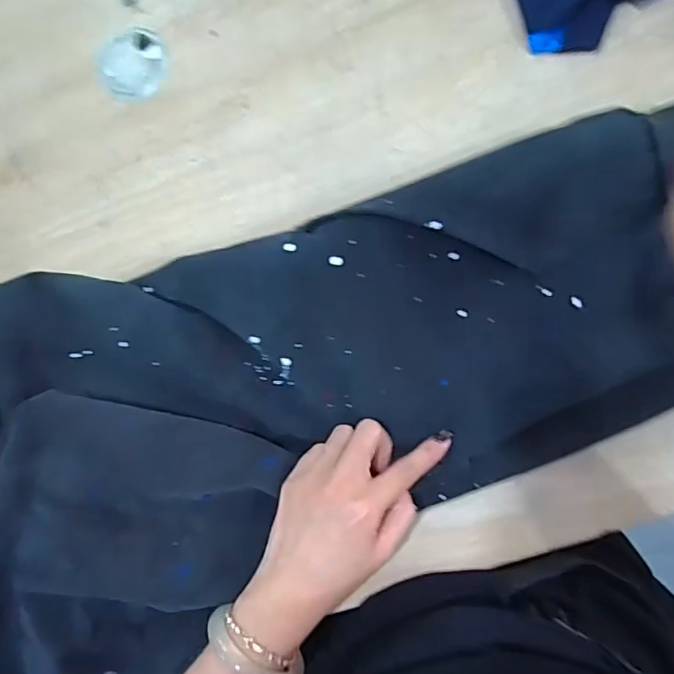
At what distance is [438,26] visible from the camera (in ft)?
1.485

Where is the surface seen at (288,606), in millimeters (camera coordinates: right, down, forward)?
(-30, 168, 323)

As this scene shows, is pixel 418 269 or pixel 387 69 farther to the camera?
pixel 387 69

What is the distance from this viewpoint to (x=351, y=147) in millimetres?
452

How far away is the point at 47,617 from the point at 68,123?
41.3 cm

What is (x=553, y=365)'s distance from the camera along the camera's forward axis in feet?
1.275

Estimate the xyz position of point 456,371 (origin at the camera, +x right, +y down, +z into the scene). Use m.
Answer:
(0.084, 0.025, 0.385)

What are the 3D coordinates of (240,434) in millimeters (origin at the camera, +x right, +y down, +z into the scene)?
(-70, 71, 383)

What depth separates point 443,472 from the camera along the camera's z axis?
39.0 centimetres

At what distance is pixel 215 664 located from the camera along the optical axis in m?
0.316

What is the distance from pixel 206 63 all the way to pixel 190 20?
43mm

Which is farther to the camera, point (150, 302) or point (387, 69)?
point (387, 69)

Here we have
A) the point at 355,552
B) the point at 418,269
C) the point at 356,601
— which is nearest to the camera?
the point at 355,552

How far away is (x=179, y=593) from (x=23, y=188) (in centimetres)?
38.0

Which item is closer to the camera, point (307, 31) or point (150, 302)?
point (150, 302)

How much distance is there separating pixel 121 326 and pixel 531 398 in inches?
12.09

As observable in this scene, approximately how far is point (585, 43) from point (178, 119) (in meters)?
0.329

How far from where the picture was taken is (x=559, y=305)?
38.4 centimetres

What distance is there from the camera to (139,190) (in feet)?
1.533

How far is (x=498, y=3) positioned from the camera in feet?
1.473

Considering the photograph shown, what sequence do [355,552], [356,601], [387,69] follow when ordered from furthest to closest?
[387,69] > [356,601] > [355,552]

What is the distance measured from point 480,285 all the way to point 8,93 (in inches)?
17.44

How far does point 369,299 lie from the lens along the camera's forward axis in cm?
36.8
